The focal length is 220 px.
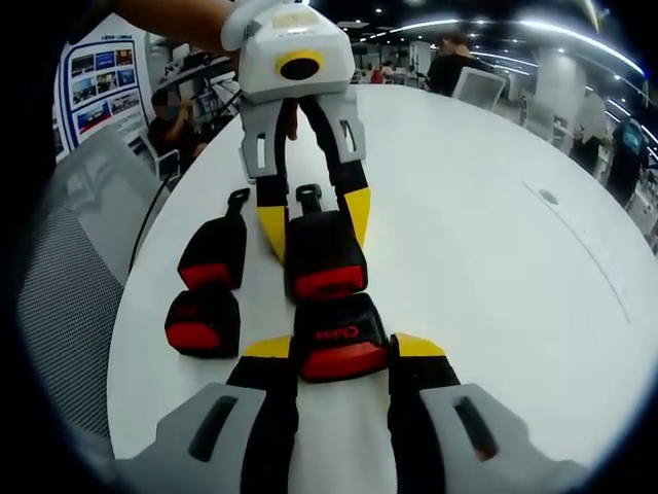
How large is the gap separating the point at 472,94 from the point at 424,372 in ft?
4.933

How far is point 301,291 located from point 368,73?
219.19 inches

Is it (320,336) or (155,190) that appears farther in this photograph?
(155,190)

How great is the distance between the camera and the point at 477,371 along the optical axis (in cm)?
9.6

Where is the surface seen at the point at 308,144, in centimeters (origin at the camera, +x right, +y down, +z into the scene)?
(-4.8, -17.9, 36.2)

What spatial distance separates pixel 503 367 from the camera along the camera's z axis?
92 millimetres

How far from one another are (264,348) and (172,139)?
1.752m

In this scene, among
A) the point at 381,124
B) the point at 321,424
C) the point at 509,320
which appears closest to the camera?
the point at 321,424

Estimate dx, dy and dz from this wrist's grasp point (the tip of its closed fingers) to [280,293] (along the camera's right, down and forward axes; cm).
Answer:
(-4.5, -2.5, 2.7)

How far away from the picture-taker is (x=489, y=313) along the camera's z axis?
0.400 feet

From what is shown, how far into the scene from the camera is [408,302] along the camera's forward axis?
0.456ft

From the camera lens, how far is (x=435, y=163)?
283 millimetres

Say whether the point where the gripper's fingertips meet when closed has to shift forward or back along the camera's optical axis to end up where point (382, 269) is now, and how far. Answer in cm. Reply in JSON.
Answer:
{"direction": "forward", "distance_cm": 3.6}

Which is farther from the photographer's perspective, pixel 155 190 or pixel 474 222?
pixel 155 190

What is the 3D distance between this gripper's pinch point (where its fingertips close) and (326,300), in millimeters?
30

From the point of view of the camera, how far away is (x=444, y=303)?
134mm

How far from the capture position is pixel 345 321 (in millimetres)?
112

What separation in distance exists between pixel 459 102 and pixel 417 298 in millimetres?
1193

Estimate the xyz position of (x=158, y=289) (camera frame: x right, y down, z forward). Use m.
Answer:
(-0.175, 0.045, 0.159)

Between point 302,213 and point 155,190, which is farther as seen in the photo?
point 155,190

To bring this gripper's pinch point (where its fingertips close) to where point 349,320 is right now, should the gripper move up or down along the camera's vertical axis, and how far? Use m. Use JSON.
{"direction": "up", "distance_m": 0.020}

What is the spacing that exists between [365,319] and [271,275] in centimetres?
8.6

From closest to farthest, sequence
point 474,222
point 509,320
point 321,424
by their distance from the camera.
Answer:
point 321,424 < point 509,320 < point 474,222

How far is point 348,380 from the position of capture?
10.6cm

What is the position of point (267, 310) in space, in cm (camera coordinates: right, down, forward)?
(-4.8, 4.7, 14.3)

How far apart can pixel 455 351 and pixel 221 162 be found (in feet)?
1.493

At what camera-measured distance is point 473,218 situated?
0.192m
